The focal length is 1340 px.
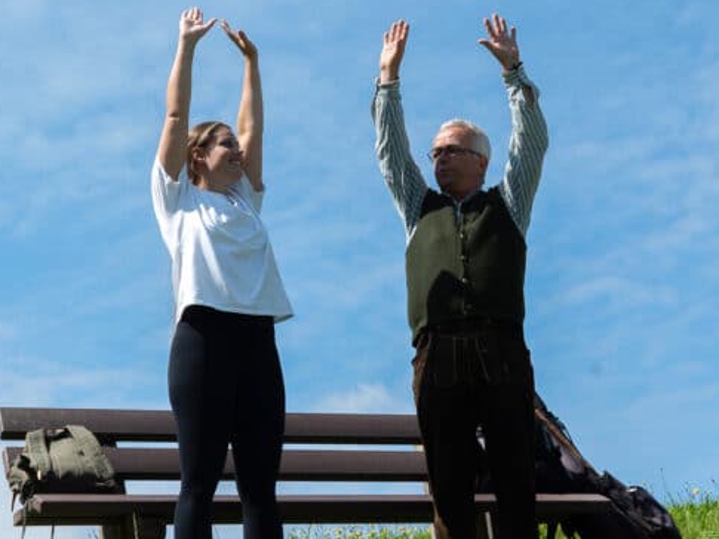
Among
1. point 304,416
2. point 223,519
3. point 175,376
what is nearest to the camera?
point 175,376

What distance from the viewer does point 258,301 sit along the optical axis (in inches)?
202

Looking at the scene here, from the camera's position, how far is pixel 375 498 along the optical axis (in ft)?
22.0

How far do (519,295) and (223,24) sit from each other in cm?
177

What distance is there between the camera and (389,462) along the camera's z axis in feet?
25.0

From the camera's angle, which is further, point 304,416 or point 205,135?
point 304,416

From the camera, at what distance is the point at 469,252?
18.2 ft

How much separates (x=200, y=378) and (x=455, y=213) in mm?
1373

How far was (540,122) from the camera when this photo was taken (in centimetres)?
573

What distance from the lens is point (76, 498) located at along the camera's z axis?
6.08 meters

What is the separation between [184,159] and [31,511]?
6.26ft

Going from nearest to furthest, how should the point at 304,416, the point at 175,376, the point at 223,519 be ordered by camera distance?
the point at 175,376 → the point at 223,519 → the point at 304,416

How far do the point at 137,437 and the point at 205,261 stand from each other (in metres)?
2.27

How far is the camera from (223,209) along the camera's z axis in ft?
17.5

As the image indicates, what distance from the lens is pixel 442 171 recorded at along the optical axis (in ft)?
19.0

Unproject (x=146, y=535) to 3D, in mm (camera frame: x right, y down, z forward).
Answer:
(-979, 1220, 6127)

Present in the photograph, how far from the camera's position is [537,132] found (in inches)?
225

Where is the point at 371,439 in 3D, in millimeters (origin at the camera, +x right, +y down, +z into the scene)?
(69, 986, 7772)

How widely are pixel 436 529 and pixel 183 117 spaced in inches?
81.5

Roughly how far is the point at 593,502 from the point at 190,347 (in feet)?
9.58

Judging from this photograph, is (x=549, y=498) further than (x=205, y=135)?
Yes

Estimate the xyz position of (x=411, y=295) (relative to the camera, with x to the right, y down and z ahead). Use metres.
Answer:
(0.22, 0.11, 5.68)

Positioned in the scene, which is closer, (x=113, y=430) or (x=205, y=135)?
(x=205, y=135)
